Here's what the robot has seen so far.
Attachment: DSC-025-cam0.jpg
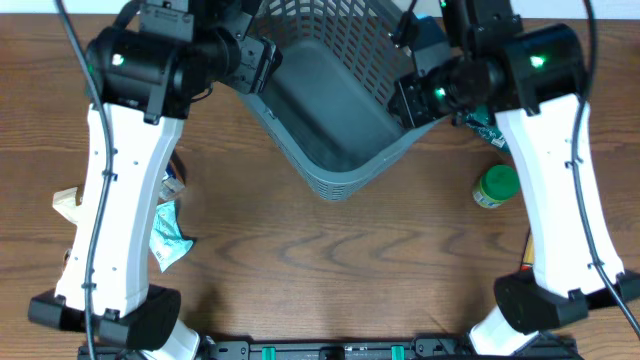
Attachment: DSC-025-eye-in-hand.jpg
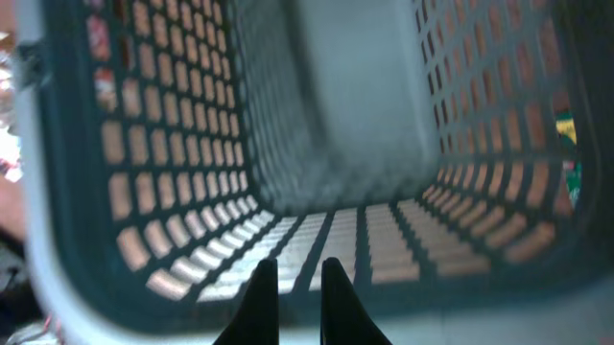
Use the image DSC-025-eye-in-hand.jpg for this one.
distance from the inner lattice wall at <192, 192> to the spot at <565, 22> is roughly 0.272 m
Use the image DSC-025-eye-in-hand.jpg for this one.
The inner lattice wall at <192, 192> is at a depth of 0.275 m.
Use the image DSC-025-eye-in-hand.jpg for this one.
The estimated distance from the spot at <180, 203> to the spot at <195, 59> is 0.156 m.
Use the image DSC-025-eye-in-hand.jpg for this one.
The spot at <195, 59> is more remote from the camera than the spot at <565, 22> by 0.175 m.
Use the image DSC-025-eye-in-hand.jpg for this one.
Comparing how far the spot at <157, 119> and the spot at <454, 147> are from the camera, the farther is the spot at <454, 147>.
